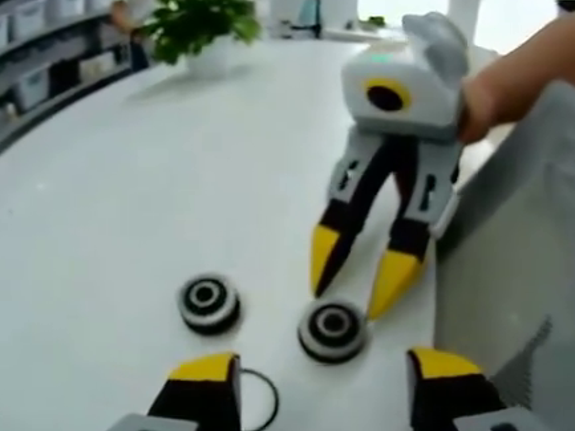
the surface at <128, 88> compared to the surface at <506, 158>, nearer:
the surface at <506, 158>
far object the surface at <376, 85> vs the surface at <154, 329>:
the surface at <154, 329>
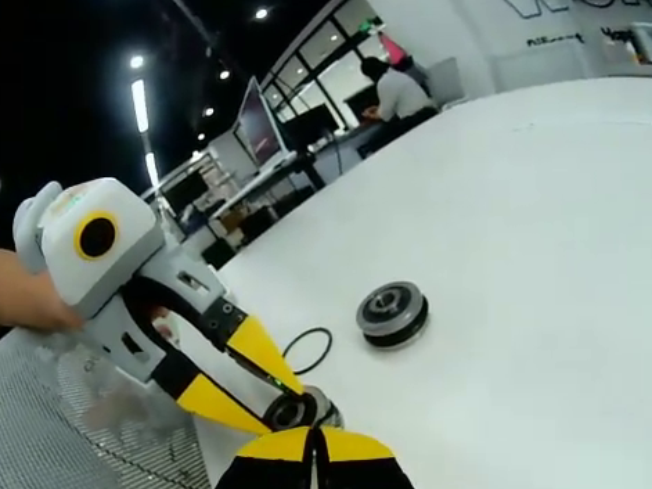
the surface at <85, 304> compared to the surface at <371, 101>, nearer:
the surface at <85, 304>
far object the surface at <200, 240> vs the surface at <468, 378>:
the surface at <200, 240>
